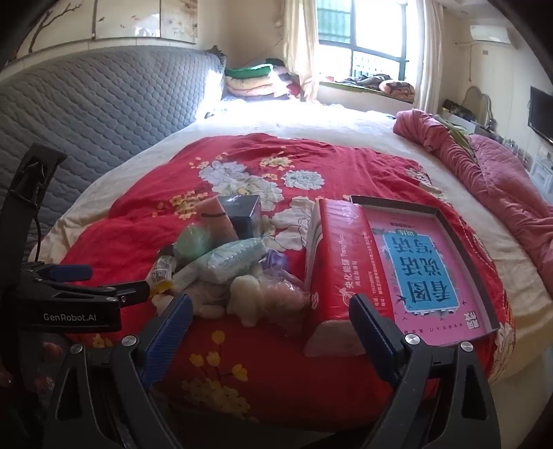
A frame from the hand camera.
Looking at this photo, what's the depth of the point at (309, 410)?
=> I'd estimate 0.172 meters.
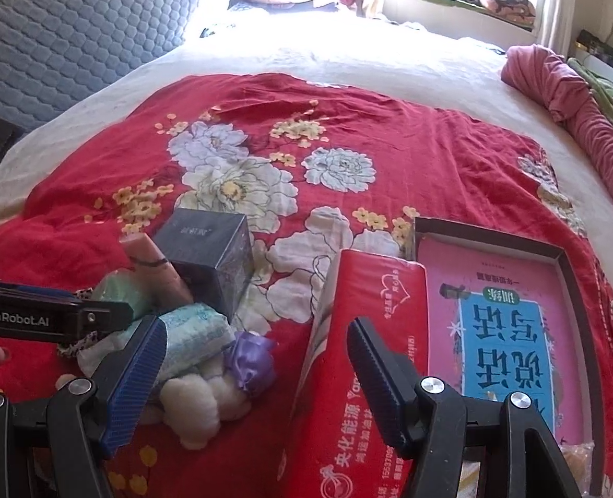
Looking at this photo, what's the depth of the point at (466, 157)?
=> I'd estimate 0.467 meters.
